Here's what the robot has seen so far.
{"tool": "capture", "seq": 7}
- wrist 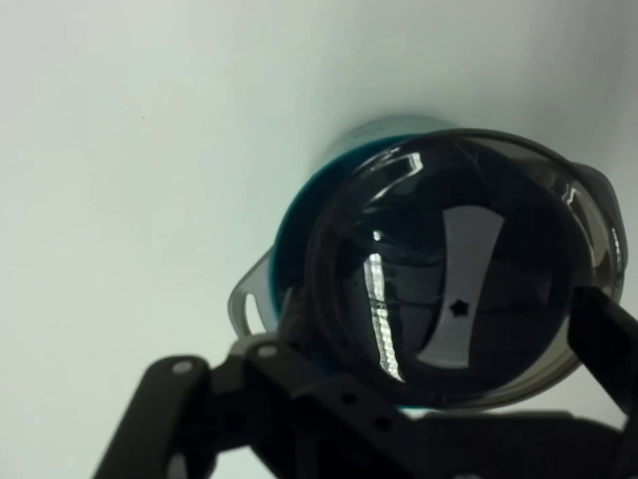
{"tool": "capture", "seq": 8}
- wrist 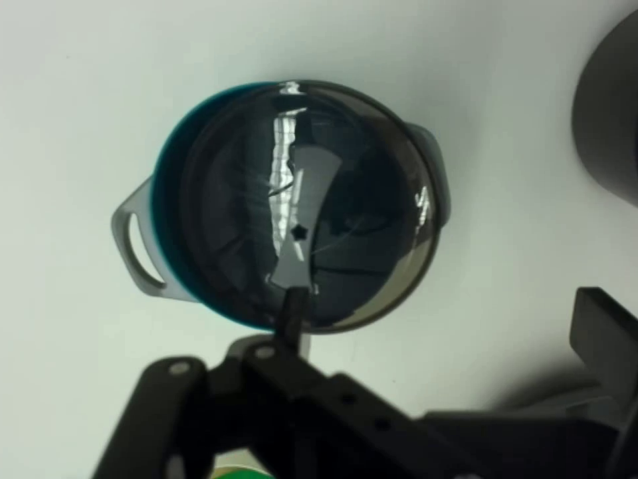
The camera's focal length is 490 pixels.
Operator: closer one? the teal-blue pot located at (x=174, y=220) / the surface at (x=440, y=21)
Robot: The teal-blue pot located at (x=174, y=220) sits closer.
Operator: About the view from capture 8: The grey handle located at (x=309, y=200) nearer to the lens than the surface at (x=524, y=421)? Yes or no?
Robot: no
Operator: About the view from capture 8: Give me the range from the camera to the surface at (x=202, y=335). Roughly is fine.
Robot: Looks like 0.33 m.
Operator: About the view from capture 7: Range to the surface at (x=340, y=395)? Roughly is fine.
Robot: About 0.09 m.
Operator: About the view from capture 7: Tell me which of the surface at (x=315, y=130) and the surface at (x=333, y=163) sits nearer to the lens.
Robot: The surface at (x=333, y=163) sits closer.
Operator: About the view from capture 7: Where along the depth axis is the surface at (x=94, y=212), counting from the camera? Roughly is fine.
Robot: The depth is 0.27 m.
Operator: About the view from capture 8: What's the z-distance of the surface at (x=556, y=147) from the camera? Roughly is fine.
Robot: Depth: 0.27 m.
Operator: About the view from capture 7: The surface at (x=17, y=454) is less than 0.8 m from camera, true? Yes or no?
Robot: yes
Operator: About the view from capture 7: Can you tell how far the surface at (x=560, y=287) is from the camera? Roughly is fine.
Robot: It's 0.17 m away.
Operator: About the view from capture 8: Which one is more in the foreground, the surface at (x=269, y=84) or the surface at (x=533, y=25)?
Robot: That would be the surface at (x=269, y=84).
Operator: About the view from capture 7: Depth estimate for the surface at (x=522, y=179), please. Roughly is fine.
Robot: About 0.16 m from the camera.
